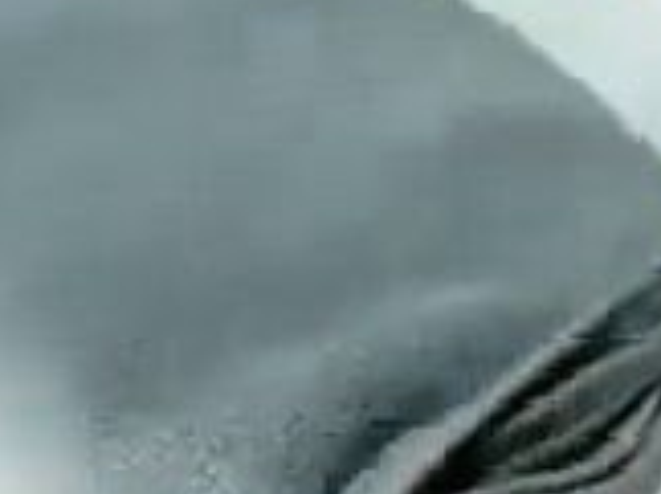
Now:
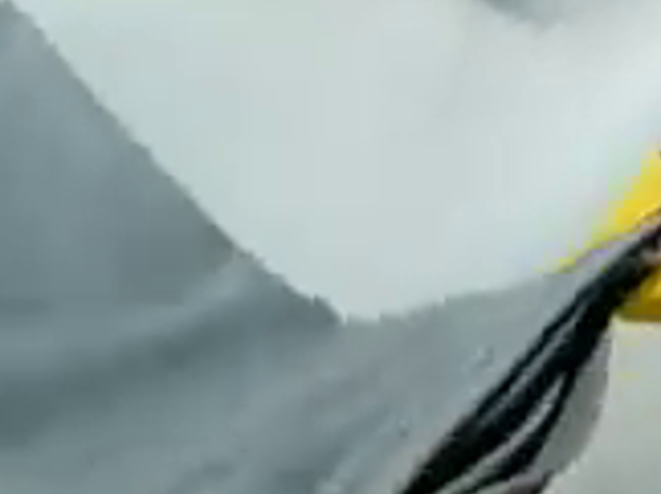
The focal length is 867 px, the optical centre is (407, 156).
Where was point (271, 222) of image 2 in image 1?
out of view
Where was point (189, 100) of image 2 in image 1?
out of view
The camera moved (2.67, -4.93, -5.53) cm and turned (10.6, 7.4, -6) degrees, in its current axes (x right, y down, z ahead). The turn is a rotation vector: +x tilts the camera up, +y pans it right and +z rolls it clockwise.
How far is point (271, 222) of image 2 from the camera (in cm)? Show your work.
Same point in image 1: out of view, so can't triangulate
Depth ≈ 37.8 cm
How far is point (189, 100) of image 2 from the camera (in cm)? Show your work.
Same point in image 1: out of view, so can't triangulate
Depth ≈ 42.1 cm
